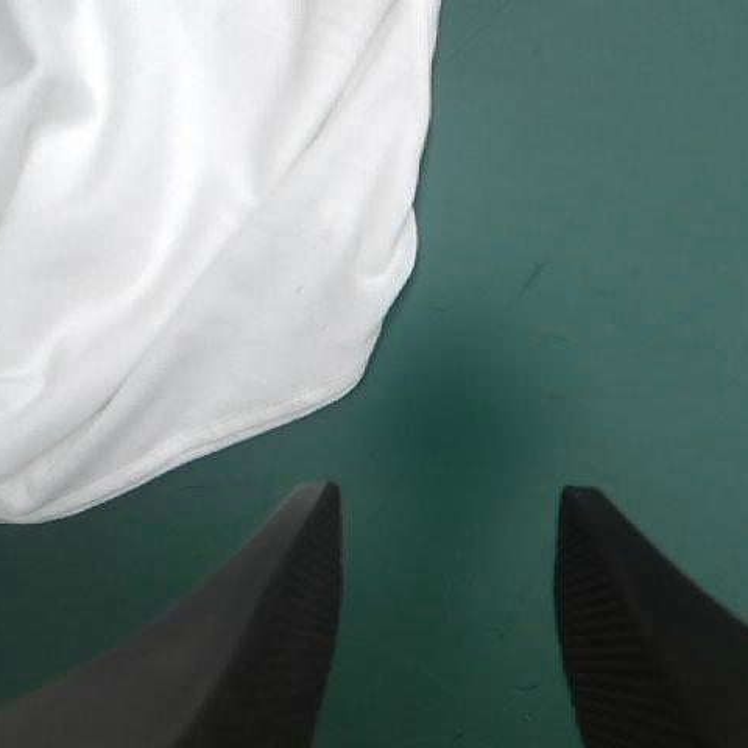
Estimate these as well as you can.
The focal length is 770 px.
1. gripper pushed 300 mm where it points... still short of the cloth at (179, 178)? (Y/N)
N
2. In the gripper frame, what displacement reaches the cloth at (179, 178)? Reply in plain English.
The fingertips will meet the cloth at (179, 178) after a gripper-frame move of 9.0 cm left, 3.1 cm up and 16.3 cm forward.
